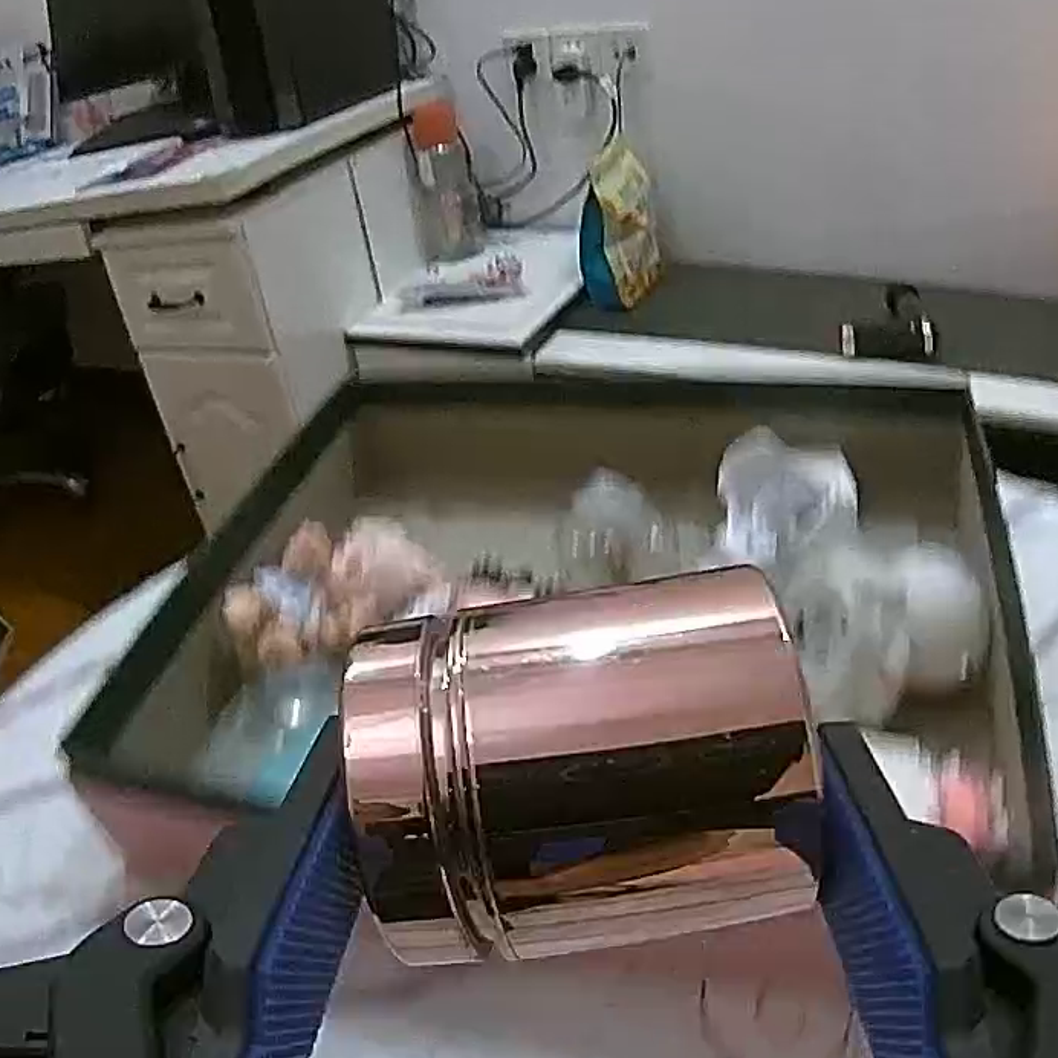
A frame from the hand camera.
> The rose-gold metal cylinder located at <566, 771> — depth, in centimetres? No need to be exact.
10 cm
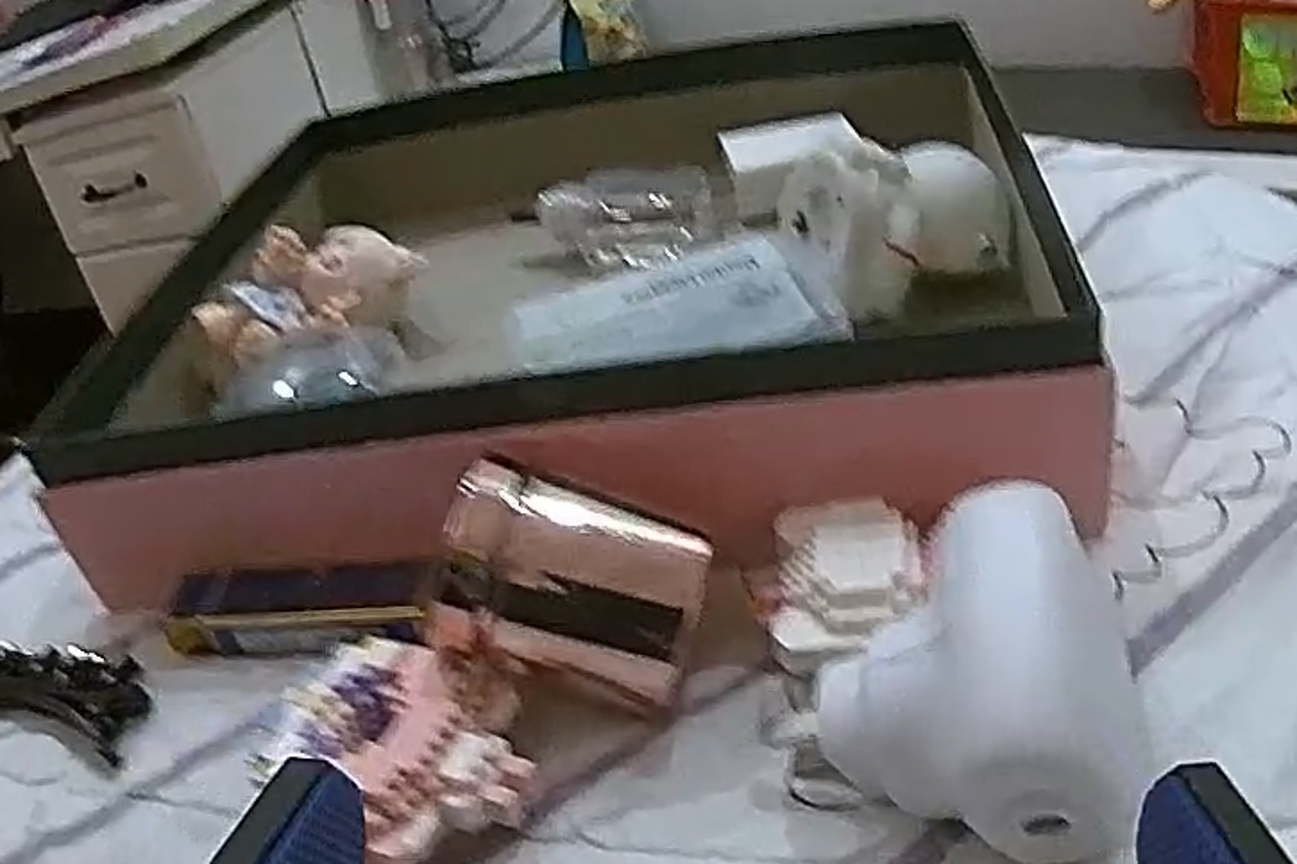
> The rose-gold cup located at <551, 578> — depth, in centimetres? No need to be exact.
22 cm
